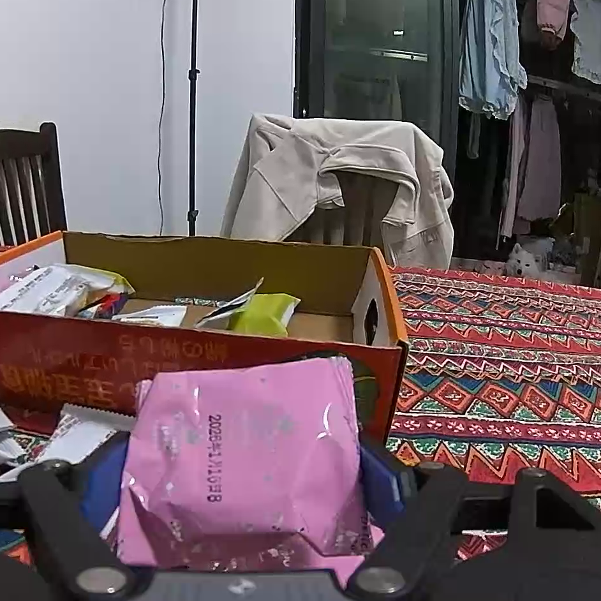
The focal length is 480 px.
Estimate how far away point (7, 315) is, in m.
0.25
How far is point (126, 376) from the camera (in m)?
0.25
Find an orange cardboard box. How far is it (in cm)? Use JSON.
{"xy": [42, 362], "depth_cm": 26.2}
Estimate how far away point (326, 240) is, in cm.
117.5
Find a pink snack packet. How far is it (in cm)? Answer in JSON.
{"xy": [240, 474], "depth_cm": 11.8}
